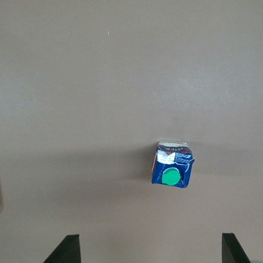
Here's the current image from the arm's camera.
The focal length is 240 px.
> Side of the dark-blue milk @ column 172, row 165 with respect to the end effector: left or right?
right
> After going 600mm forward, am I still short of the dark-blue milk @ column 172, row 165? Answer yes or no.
no
